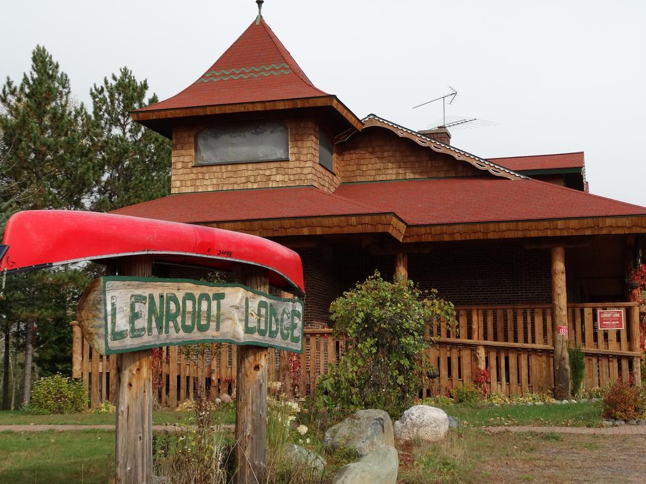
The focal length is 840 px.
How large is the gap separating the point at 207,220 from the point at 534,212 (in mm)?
6238

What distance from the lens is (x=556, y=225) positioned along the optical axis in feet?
50.9

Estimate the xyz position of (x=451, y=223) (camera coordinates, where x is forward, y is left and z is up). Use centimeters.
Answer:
(1593, -244, 35)

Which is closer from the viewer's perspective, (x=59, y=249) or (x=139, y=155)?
(x=59, y=249)

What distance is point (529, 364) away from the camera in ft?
52.5

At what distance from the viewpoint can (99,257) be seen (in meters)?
5.36

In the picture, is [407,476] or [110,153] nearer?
[407,476]

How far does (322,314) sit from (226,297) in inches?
450

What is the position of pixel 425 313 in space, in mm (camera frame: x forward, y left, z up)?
(12282, -1493, -1048)

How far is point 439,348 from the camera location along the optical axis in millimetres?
16211

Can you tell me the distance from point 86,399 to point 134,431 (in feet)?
35.8

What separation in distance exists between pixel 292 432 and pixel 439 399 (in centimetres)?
648

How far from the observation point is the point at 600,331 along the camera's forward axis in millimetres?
16036

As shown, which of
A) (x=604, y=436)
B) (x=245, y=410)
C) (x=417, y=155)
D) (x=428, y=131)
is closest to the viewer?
(x=245, y=410)

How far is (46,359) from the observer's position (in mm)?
25189

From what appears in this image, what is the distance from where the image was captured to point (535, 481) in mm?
8233

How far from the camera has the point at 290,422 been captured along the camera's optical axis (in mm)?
9348

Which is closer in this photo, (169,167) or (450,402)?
(450,402)

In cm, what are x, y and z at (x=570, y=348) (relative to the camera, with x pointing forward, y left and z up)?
(1561, -460, -199)

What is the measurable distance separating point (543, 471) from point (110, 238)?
549cm

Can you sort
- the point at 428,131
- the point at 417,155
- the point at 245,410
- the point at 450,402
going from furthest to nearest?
the point at 428,131 > the point at 417,155 > the point at 450,402 > the point at 245,410

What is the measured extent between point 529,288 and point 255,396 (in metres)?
12.0

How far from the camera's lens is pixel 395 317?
1211 cm
